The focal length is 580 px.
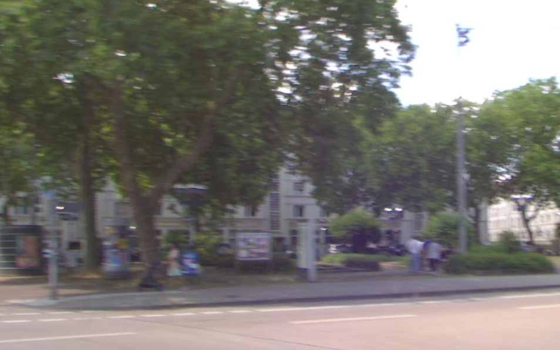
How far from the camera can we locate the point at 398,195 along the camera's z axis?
5062cm

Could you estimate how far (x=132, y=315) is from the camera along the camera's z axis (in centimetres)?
1358

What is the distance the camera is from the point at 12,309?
15696 mm

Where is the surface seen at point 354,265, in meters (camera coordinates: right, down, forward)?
(4.14, 4.80, 31.58)

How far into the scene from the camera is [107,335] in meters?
10.1

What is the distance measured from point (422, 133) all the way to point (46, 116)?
35.3 m

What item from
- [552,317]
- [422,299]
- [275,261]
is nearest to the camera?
[552,317]

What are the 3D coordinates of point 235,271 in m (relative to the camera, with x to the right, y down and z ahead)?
(-2.12, 4.51, 28.42)

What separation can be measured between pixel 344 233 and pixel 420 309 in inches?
1106

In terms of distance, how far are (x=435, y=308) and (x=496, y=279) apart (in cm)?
938

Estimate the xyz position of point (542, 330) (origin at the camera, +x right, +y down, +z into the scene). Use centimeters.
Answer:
(452, 257, 922)

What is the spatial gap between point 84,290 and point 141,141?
13.6 m

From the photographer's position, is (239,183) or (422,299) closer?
(422,299)

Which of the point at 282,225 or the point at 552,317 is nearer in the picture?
the point at 552,317

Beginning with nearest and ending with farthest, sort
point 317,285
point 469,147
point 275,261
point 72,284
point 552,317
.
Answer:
point 552,317, point 317,285, point 72,284, point 275,261, point 469,147

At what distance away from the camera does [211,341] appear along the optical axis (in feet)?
30.2

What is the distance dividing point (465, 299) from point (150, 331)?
9598 millimetres

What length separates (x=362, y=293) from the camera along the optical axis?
17.9 meters

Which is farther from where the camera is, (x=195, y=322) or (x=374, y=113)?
(x=374, y=113)

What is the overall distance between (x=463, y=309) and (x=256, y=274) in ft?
45.5

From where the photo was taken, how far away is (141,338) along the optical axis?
967cm

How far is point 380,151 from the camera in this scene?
51070 mm

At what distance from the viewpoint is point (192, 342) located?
917 cm
